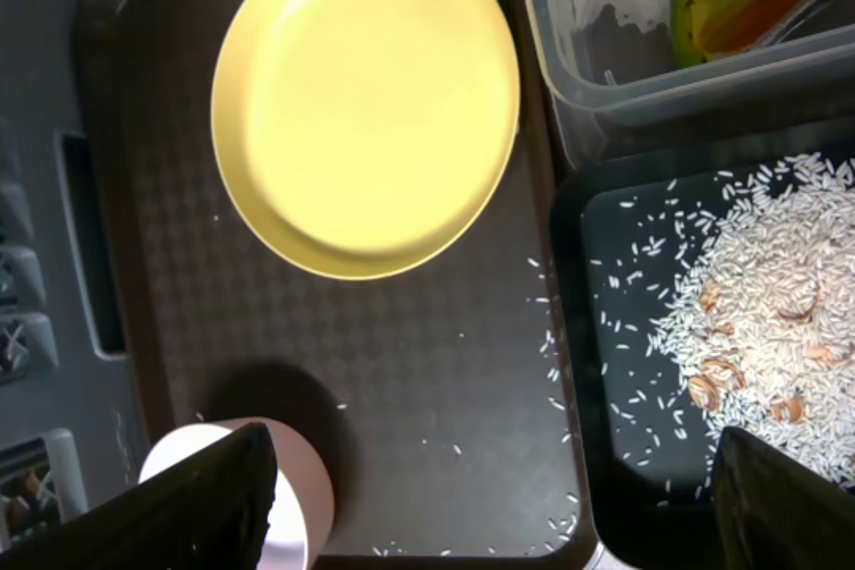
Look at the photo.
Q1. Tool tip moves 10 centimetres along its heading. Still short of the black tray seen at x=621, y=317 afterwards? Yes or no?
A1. yes

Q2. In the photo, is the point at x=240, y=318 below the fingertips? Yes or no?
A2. no

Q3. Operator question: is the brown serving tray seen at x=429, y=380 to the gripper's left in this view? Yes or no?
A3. yes

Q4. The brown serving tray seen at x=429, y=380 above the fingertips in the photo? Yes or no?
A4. yes

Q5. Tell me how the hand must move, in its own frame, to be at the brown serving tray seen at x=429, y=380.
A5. left by 3.4 centimetres / down by 10.3 centimetres / forward by 17.3 centimetres

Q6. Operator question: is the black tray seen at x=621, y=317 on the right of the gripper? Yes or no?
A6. yes

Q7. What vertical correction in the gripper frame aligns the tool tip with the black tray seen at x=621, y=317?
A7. down by 5.4 centimetres

